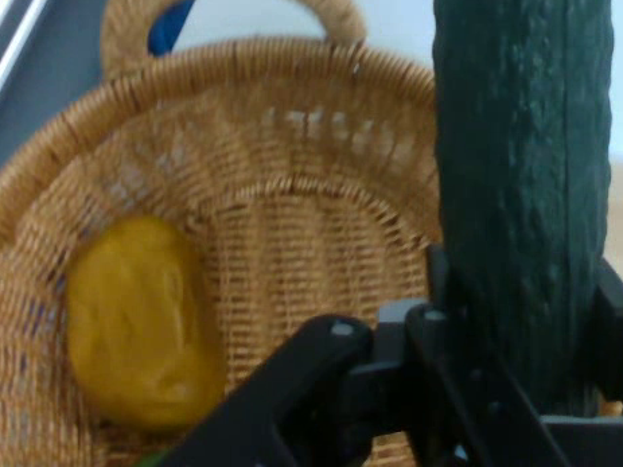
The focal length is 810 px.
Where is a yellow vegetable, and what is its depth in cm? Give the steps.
Location: (144, 339)
Edges: (112, 226), (166, 431)
Size in the image = sqrt((166 - 112)^2 + (431 - 226)^2) = 212 px
Real size: about 8.7 cm
Depth = focal length * real size / size in the image = 810 * 8.7 / 212 = 33.2 cm
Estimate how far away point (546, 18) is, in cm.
13.2
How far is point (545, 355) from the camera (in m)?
0.145
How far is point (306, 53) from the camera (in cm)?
34.5
